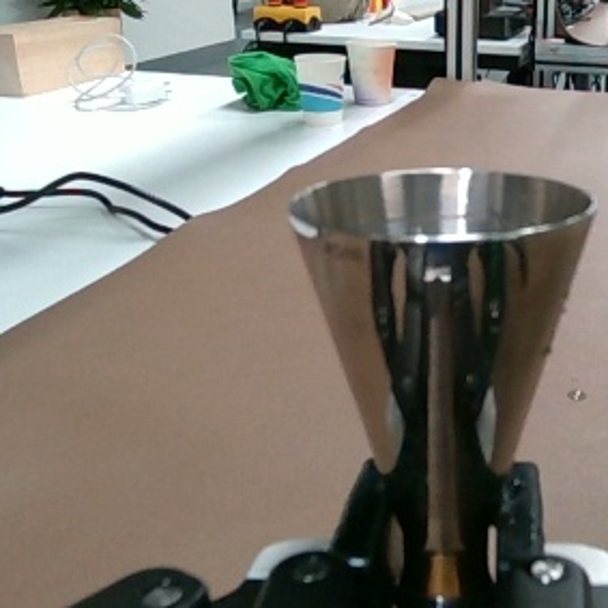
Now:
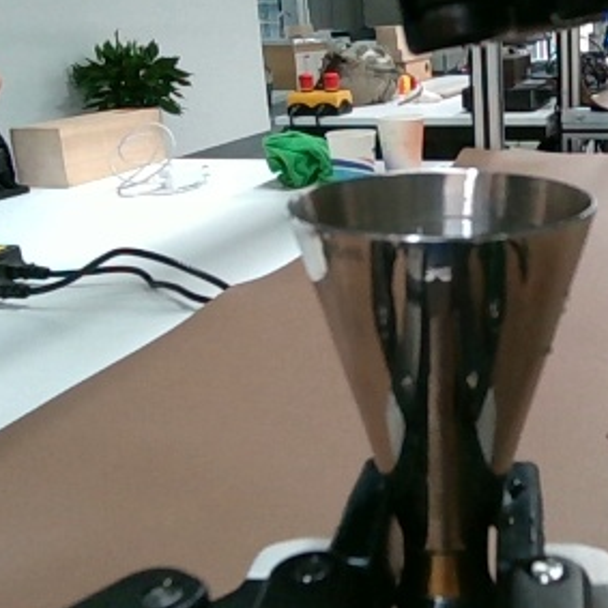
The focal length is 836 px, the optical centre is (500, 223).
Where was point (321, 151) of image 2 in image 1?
[288, 74]
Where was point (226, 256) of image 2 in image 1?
[188, 183]
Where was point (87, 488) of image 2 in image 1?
[43, 429]
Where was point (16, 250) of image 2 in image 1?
out of view
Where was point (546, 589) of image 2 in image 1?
on the gripper
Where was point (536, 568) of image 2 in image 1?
on the gripper
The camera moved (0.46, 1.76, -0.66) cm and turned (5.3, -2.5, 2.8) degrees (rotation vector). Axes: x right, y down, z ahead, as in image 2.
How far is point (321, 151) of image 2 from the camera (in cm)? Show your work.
In image 1: (288, 74)
Lens distortion: small
With the camera's turn undone = (288, 74) rotated by (-5.3, 2.5, -2.8) degrees = (324, 163)
Shift in y = 163 - 151 = 12 px
Pixels from centre = 163 - 223 = -60 px
Depth = (focal length * move down - pixels from centre * move ahead) / shift = (836 * 1.76 - (-60) * (-0.66)) / 12 = (1471.36 - 39.6) / 12 = 1431.76 / 12 = 119.3 cm
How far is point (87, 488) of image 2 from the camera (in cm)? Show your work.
In image 1: (43, 429)
Lens distortion: small
With the camera's turn undone = (43, 429) rotated by (-5.3, 2.5, -2.8) degrees = (90, 529)
Shift in y = 529 - 488 = 41 px
Pixels from centre = 529 - 223 = 306 px
Depth = (focal length * move down - pixels from centre * move ahead) / shift = (836 * 1.76 - 306 * (-0.66)) / 41 = (1471.36 - (-201.96)) / 41 = 1673.32 / 41 = 40.8 cm
